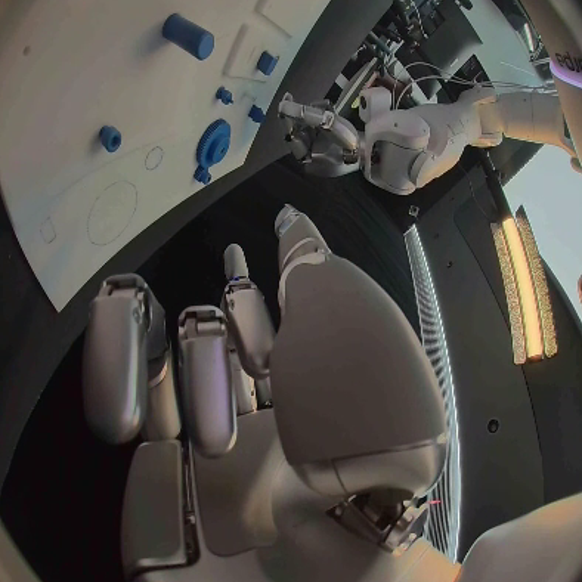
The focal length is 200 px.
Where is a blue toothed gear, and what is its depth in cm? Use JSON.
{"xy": [213, 146], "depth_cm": 22.8}
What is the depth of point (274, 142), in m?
0.49
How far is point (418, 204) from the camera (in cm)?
222.4
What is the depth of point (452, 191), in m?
1.95
